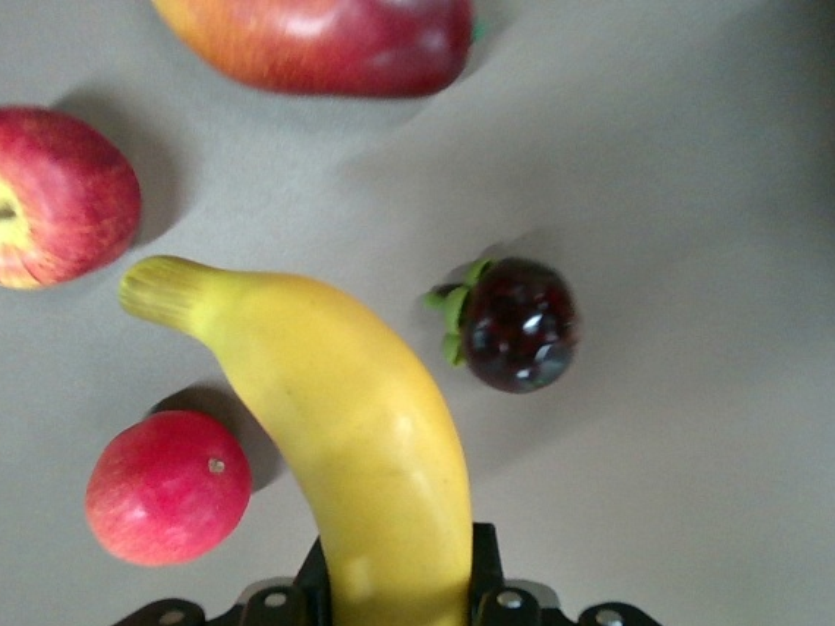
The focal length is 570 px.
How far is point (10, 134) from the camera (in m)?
0.201
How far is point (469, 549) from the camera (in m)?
0.128
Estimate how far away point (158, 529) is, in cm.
26.7
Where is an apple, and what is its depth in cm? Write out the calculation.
Pixel: (43, 195)
Edge pixels: (55, 112), (55, 283)
Size in pixels = 283 - 112 = 171 px
Actual size ~ 6.7 cm
Distance from the camera = focal length * actual size / size in pixels = 570 * 6.7 / 171 = 22.3 cm
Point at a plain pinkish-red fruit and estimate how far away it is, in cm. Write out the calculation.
Pixel: (167, 487)
Edge pixels: (132, 427), (204, 553)
Size in pixels = sqrt((204 - 132)**2 + (553 - 427)**2) = 145 px
Actual size ~ 7.3 cm
Distance from the camera = focal length * actual size / size in pixels = 570 * 7.3 / 145 = 28.7 cm
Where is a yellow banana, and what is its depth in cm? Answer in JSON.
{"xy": [359, 442], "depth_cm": 11.7}
